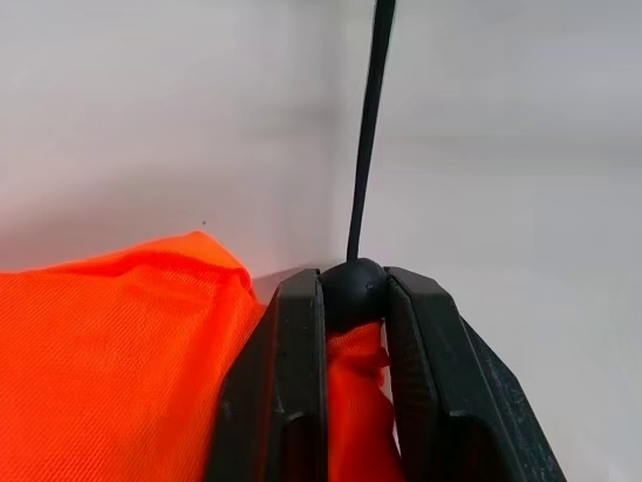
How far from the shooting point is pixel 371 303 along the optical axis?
3.69 inches

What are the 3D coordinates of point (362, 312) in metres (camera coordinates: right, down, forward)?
(0.008, 0.015, 0.094)

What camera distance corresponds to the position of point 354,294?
0.310 feet

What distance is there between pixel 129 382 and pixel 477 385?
0.059 meters

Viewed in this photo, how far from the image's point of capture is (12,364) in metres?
0.082

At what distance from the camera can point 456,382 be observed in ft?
0.206

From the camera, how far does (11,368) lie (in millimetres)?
81

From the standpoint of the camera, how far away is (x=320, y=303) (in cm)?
8.2

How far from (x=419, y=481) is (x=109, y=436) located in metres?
0.050

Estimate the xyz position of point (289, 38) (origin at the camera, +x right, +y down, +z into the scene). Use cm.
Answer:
(-0.9, -5.6, 12.9)

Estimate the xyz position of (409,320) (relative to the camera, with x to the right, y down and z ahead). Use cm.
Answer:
(1.4, 1.3, 7.5)

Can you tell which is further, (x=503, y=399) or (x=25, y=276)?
(x=25, y=276)

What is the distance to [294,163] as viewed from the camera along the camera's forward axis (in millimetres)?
114

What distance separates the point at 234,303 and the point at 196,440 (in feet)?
0.107

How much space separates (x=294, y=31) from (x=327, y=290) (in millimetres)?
77

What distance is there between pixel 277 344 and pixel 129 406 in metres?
0.032

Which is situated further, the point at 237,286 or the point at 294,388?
the point at 237,286

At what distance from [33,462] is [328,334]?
0.182 ft

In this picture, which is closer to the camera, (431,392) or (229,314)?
(431,392)

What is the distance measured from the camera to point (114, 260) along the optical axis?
0.330 feet

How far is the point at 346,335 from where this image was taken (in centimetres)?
9.5
